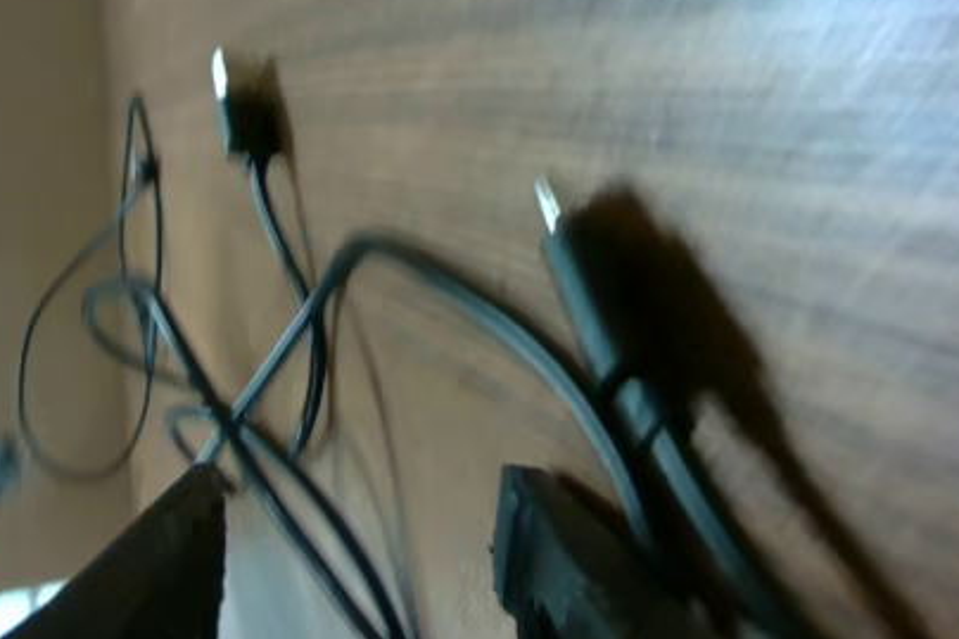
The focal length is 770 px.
Question: Please give the three-axis offset from the jaws to the plug at (252, 115). Give it in cm.
Answer: 3.1 to the left / 1.6 up / 11.0 forward

